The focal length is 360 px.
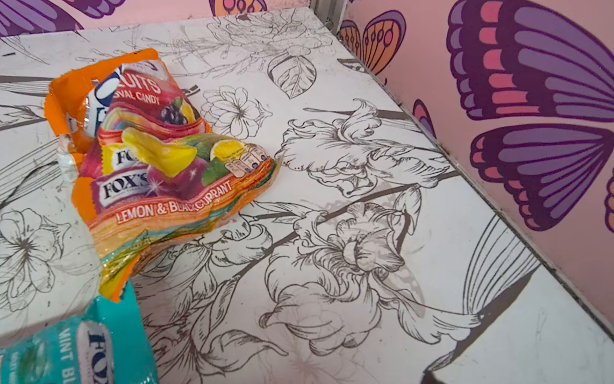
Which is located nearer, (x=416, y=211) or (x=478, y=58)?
(x=416, y=211)

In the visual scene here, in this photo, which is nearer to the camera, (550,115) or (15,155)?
(15,155)

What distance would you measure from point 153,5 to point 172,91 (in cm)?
22.2

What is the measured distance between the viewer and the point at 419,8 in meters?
0.38

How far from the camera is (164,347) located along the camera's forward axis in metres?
0.17

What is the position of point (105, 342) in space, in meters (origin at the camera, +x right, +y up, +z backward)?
(-0.082, -0.057, -0.134)

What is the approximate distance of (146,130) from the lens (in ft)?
0.64

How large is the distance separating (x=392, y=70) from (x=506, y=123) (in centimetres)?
14.3

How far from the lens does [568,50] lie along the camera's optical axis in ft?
0.91

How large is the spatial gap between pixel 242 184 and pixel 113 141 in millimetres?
71

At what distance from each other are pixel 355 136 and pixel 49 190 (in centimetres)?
22.3

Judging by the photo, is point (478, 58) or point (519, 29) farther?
point (478, 58)

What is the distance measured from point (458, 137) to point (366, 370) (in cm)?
25.0

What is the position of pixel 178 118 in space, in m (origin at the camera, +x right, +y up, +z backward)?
(-0.084, 0.045, -0.226)

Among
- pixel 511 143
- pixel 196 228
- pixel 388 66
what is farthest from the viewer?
pixel 388 66

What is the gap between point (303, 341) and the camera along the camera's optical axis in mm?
185

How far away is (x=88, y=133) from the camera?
0.18 meters

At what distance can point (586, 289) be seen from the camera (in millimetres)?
298

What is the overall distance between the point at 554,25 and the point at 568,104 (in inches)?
1.98

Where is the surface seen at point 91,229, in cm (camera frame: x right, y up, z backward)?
(-10.6, -1.7, -16.1)

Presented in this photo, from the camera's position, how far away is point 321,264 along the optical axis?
8.52 inches

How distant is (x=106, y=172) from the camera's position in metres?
0.16

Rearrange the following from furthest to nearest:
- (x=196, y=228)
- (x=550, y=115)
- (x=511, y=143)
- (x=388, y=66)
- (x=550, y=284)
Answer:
(x=388, y=66), (x=511, y=143), (x=550, y=115), (x=550, y=284), (x=196, y=228)
